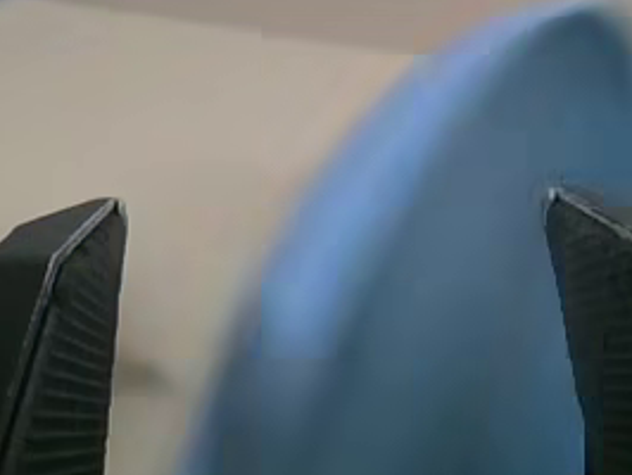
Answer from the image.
Please tell me whether the surface at (599, 51) or the surface at (618, 312) is farther from the camera.
=> surface at (599, 51)
Say whether the surface at (466, 105) is located less than 200 millimeters from the camera that shot this. True or false?
=> true
I want to know how far the surface at (293, 250) is from the camera. (Unit: millimetres) No need to be exact. Number only.
=> 107
How far back from the lens is the surface at (393, 155), in millimetres? No need to be exact. Number only.
=> 115
